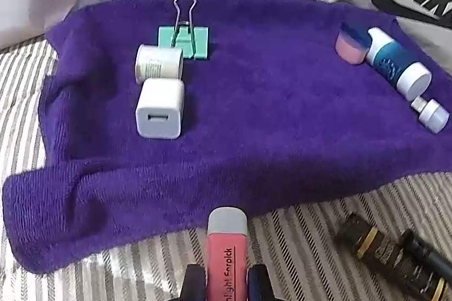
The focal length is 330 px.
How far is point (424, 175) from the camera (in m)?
0.219
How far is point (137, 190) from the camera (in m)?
0.147
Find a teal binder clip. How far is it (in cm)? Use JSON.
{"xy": [183, 36], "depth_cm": 24.7}
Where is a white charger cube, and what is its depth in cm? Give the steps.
Location: (162, 97)
Opposite edges: (136, 107), (182, 109)
Apparent size = √((182 - 136)² + (109 - 107)²) = 46 px
Real size ≈ 2.7 cm
Distance = focal length × real size / apparent size = 330 × 2.7 / 46 = 19.4 cm
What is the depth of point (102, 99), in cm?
20.8
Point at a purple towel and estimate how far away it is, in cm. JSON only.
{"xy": [282, 124], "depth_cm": 22.4}
